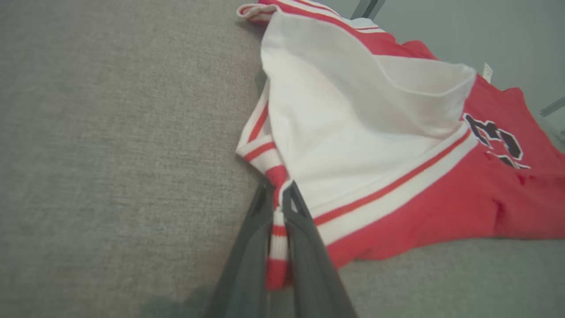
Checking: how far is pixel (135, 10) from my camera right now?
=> 14.1 cm
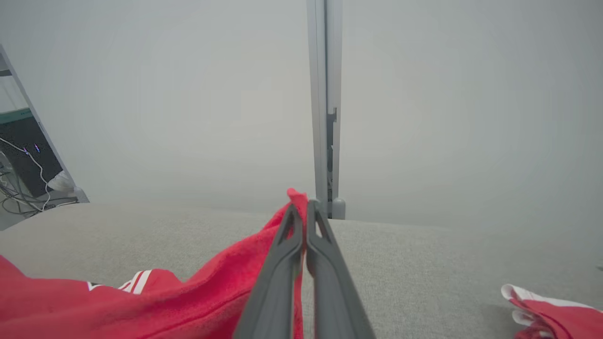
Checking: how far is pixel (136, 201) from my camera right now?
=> 87.4 cm
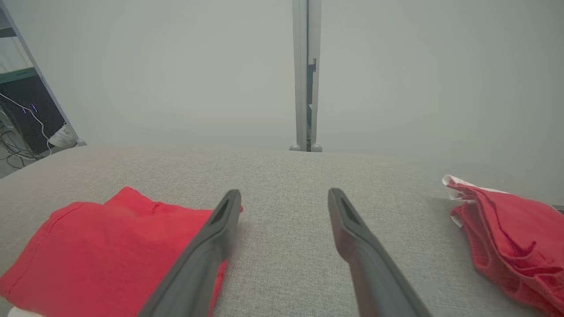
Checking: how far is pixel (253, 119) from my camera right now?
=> 73.6 cm
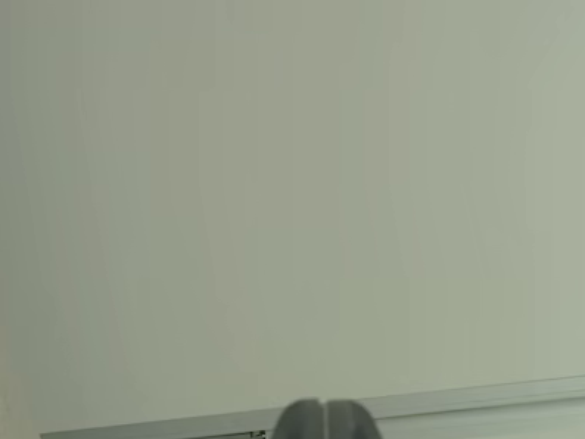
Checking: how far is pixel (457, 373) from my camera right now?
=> 76.0 cm
